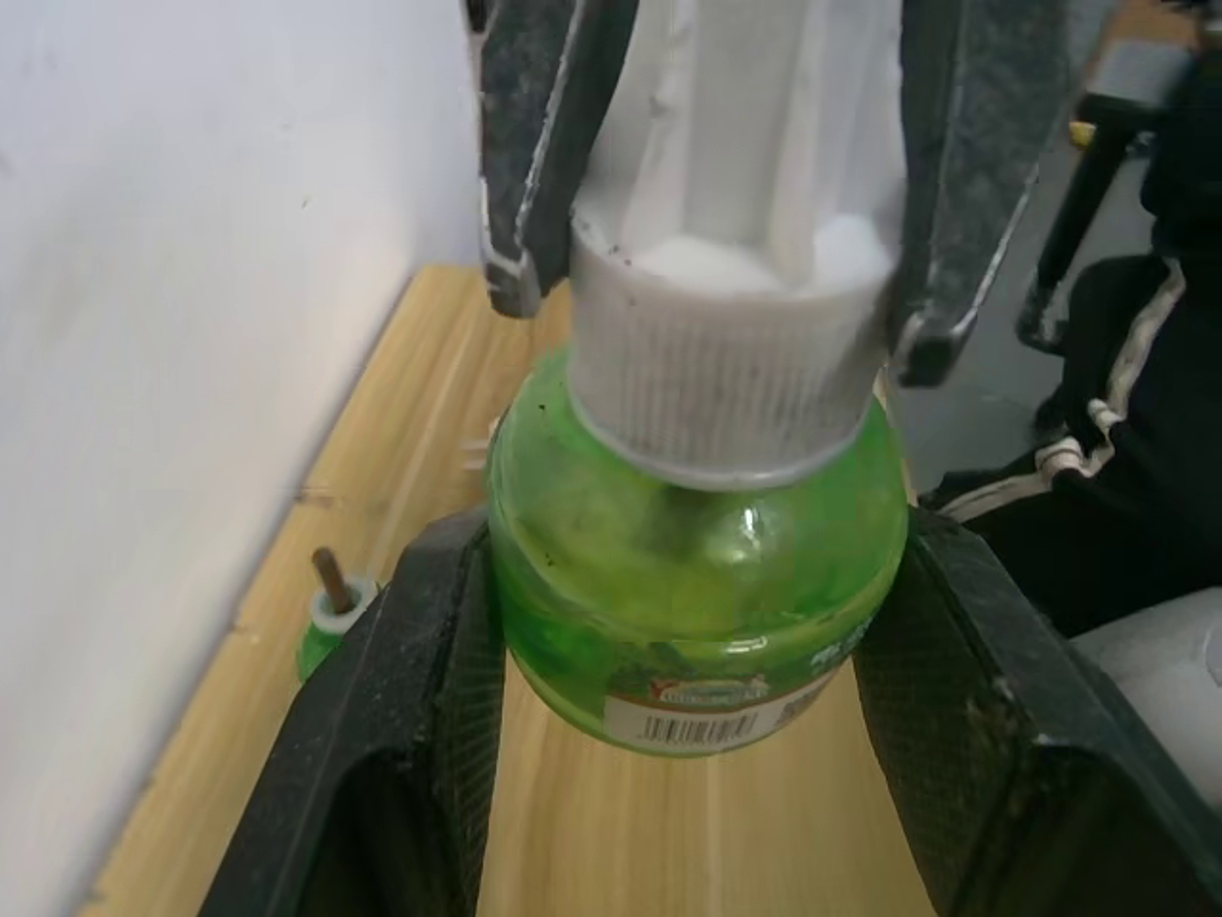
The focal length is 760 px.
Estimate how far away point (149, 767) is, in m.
0.251
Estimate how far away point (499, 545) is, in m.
0.074
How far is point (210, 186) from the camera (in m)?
0.279
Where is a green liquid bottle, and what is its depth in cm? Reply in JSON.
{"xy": [680, 619], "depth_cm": 6.4}
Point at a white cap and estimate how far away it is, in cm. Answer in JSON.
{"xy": [739, 209], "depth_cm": 5.1}
